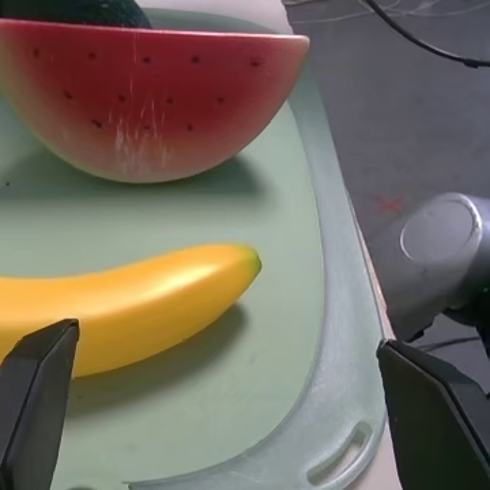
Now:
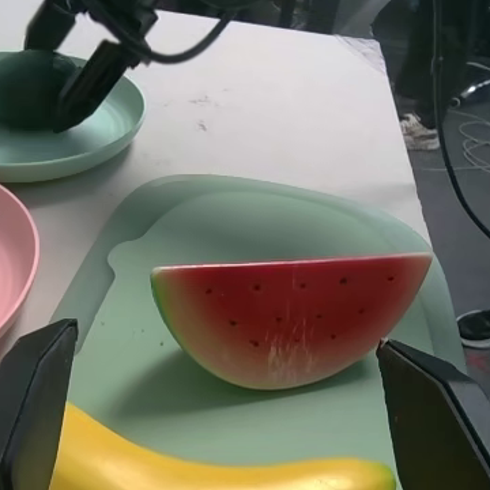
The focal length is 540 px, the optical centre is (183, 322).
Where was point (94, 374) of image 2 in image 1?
out of view
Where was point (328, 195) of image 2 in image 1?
[184, 17]
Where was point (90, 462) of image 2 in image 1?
out of view
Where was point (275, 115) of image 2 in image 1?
out of view
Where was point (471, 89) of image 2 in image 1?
out of view
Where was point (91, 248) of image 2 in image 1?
out of view
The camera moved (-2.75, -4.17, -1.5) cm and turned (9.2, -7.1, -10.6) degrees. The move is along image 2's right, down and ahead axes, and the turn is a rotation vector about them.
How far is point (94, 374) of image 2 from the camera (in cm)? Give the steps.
Same point in image 1: out of view, so can't triangulate
Estimated depth ≈ 25.1 cm
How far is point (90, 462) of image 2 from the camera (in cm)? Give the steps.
Same point in image 1: out of view, so can't triangulate
Estimated depth ≈ 18.1 cm
